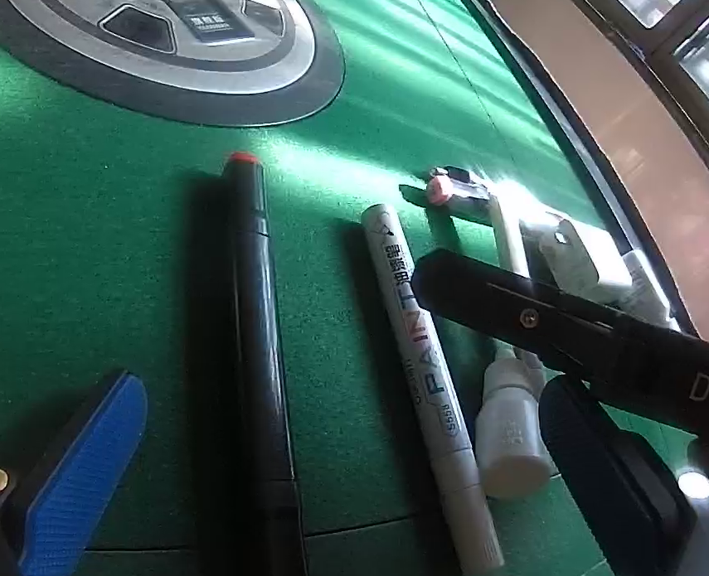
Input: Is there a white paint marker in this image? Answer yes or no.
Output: Yes.
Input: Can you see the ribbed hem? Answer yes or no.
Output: No.
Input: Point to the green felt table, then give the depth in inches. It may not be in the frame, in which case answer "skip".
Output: x=18, y=189, 4.9 inches
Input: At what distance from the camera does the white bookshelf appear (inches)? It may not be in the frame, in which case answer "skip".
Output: skip
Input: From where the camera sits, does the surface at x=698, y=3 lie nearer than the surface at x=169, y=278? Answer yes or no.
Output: No.
